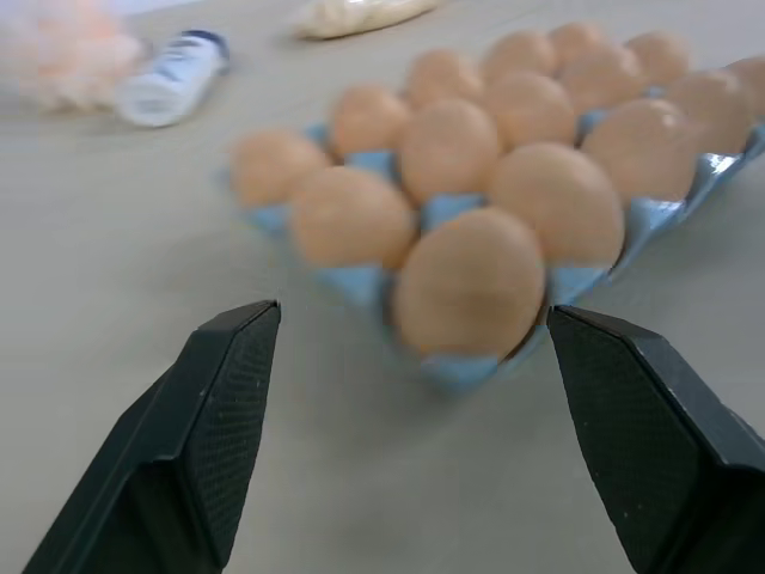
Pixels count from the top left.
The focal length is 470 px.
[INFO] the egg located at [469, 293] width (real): 1.5 in
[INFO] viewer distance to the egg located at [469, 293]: 4.4 in
